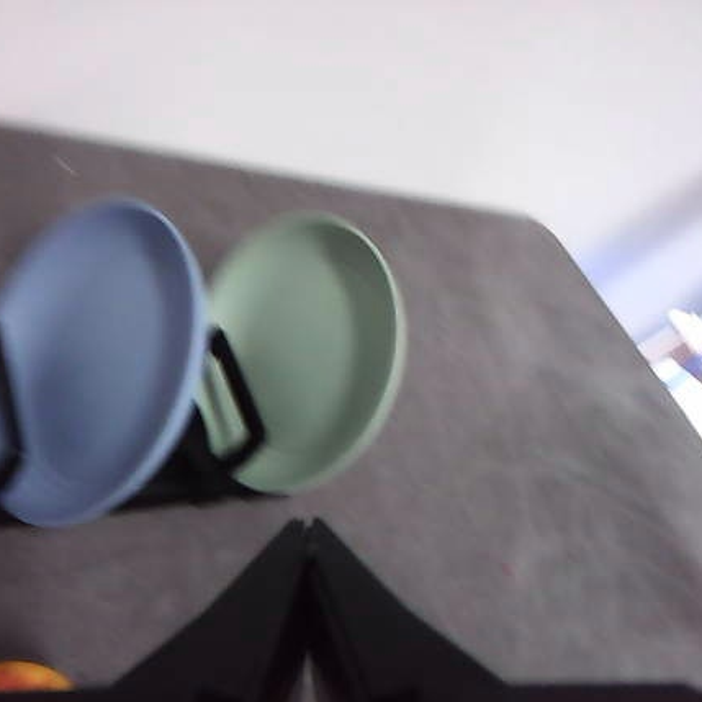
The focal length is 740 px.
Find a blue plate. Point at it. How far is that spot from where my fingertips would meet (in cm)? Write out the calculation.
Where the fingertips would meet: at (311, 572), depth ≈ 12.3 cm
Blue plate: at (89, 362), depth ≈ 46.8 cm
Forward = object depth − fingertip depth = 46.8 − 12.3 = 34.5 cm
Right of the fingertips ≈ -13.7 cm
Down from the fingertips ≈ -4.9 cm
Total distance = √(forward² + right² + down²) = √(34.5² + (-13.7)² + (-4.9)²) = 37.4 cm
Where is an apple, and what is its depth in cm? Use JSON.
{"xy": [12, 675], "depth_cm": 37.2}
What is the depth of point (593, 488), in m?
0.772
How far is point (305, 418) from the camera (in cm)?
51.4
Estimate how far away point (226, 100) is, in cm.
75.8
